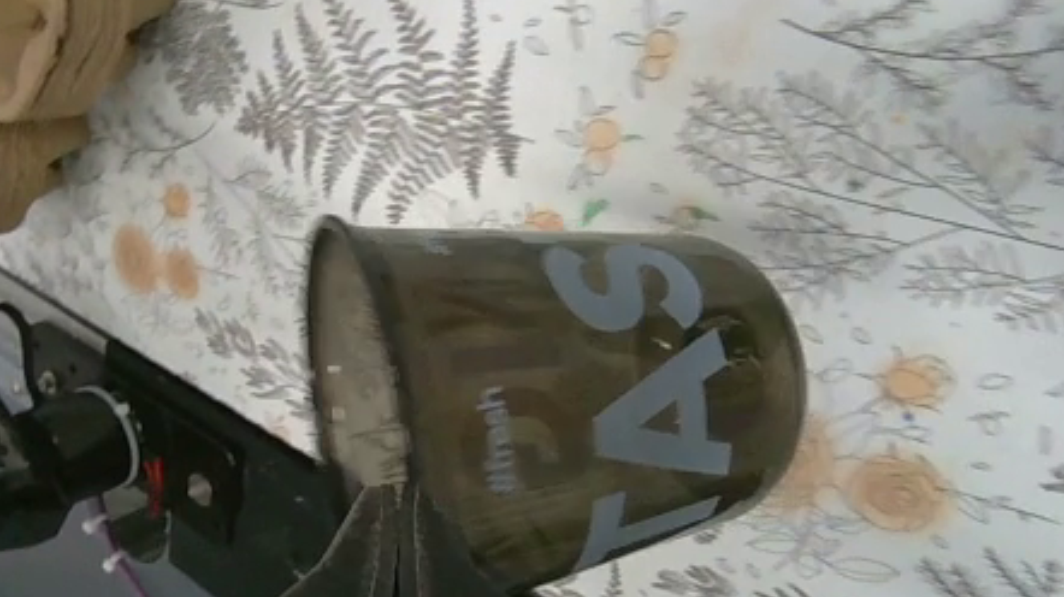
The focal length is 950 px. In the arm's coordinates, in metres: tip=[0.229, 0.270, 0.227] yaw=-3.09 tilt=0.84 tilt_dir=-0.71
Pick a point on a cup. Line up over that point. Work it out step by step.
Cup: pixel (588, 393)
Where the gripper would land: (462, 474)
Gap right in the image ≈ 0.009 m
Gap up in the image ≈ 0.010 m
Image right, in the arm's axes = (cos(yaw), sin(yaw)) = (cos(-3.09), sin(-3.09)) = (-0.999, -0.052)
Image up, in the arm's axes = (-sin(yaw), cos(yaw)) = (0.052, -0.999)
Move = gap right · image right + gap up · image up = 0.009 · (-0.999, -0.052) + 0.010 · (0.052, -0.999) = (-0.008, -0.010) m
Goal = tip + move = (0.229, 0.270) + (-0.008, -0.010) = (0.221, 0.260) m
Distance to move = √((-0.008)² + (-0.010)²) = 0.013 m
Already lined up (within 0.02 m)? 0.013 < 0.02, so yes
